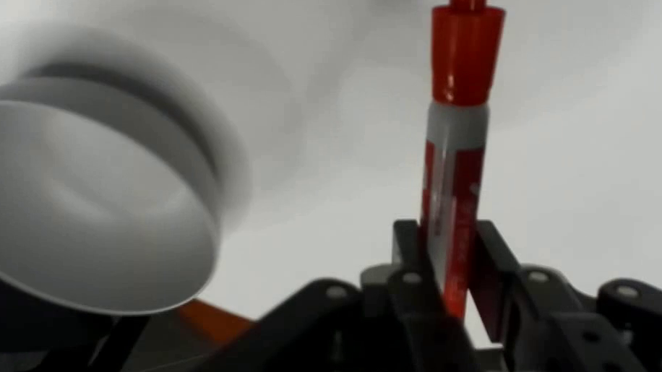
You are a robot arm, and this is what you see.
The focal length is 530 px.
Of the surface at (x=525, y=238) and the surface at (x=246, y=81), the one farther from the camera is the surface at (x=525, y=238).
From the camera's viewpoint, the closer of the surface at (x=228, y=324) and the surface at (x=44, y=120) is the surface at (x=44, y=120).
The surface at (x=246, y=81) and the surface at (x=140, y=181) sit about 120mm from each other.
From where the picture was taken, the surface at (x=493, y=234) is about 153mm away.
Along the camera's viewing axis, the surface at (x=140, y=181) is 372mm out.
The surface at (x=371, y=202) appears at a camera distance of 359mm.
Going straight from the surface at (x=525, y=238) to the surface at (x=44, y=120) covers 328mm.
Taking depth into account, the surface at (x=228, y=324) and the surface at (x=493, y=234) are 1772mm apart.
